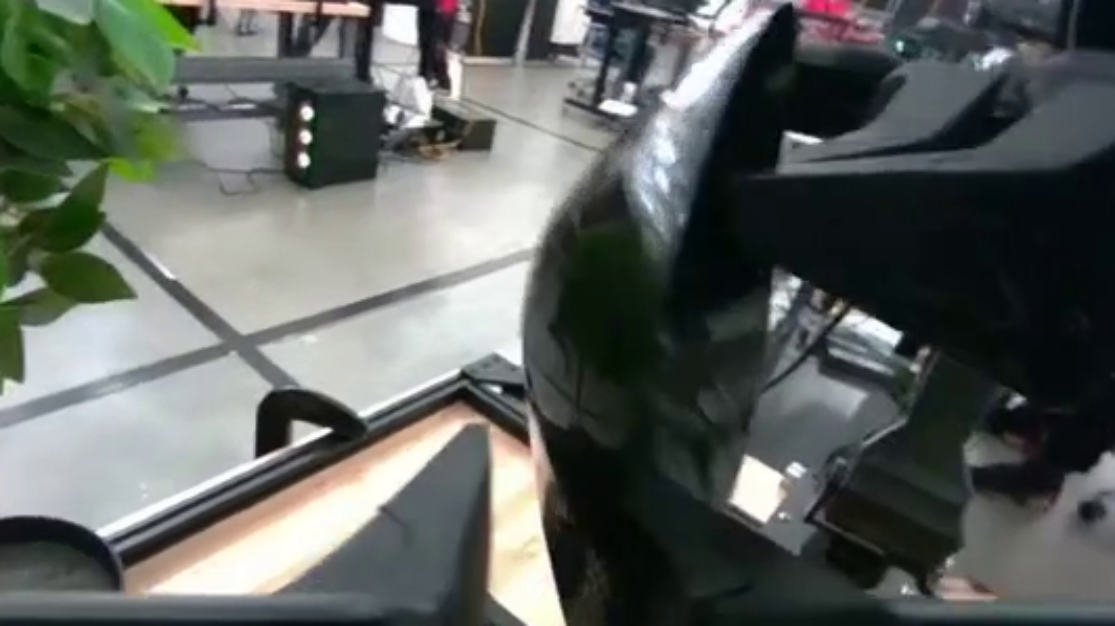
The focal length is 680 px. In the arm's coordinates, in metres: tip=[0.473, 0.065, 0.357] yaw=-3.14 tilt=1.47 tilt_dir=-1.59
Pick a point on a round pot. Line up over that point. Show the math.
Round pot: pixel (47, 555)
Going straight down, the gripper lands at: (541, 462)
Error right in the image ≈ -0.192 m
Error up in the image ≈ 0.190 m, ignoring height (the point only appears below the landing spot because of the viewpoint)
Image right, in the arm's axes = (cos(yaw), sin(yaw)) = (cos(-3.14), sin(-3.14)) = (-1.000, -0.002)
Image up, in the arm's axes = (-sin(yaw), cos(yaw)) = (0.002, -1.000)
Move = error right × image right + error up × image up = -0.192 × (-1.000, -0.002) + 0.190 × (0.002, -1.000) = (0.192, -0.190) m
Goal = tip + move = (0.473, 0.065) + (0.192, -0.190) = (0.665, -0.125) m
Length of the move = √(0.192² + (-0.190)²) = 0.270 m
Lined up to begin with (within 0.02 m)? 0.270 ≥ 0.02, so no
